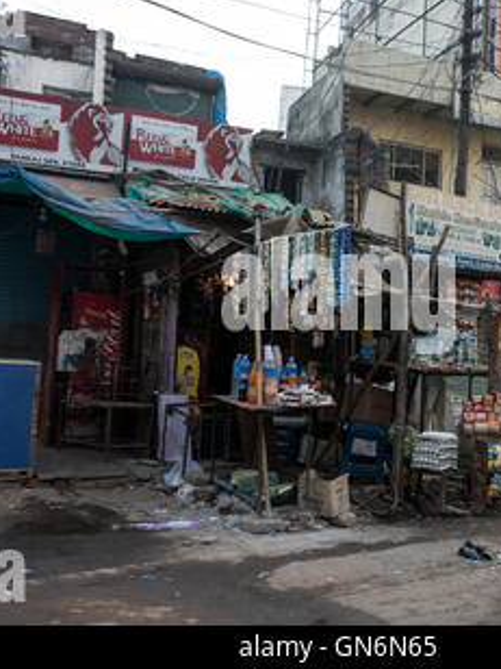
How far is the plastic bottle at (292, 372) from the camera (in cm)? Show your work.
Opposite edges: (291, 356), (292, 388)
True span across the view ≈ 35.4 cm
Span in the image = √((292 - 291)² + (388 - 356)²) = 32 px
Focal length ≈ 650 px
Depth = focal length · true span / span in the image = 650 · 35.4 / 32 = 719.1 cm
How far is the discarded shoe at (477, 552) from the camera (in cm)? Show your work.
Opposite edges: (461, 546), (493, 559)
True span across the view ≈ 29.9 cm
Span in the image = √((493 - 461)² + (559 - 546)²) = 35 px
Depth = focal length · true span / span in the image = 650 · 29.9 / 35 = 555.3 cm
